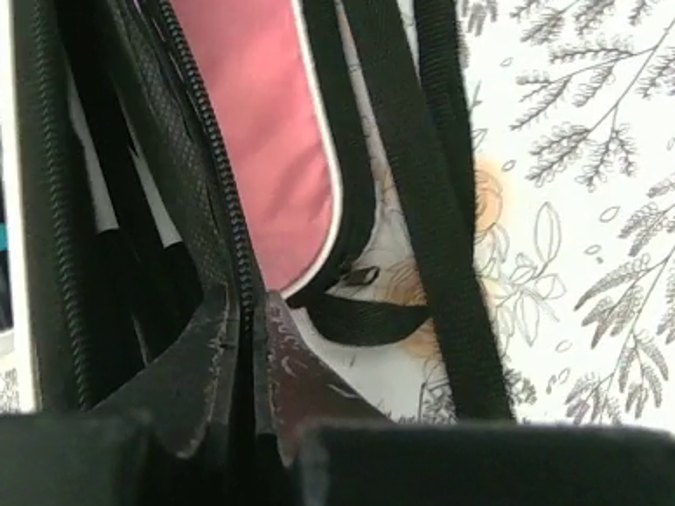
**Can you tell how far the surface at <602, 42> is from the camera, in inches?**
I'd say 9.4 in.

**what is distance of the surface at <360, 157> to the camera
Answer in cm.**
Maybe 25.3 cm.

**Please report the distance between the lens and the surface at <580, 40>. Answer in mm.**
About 241 mm from the camera.

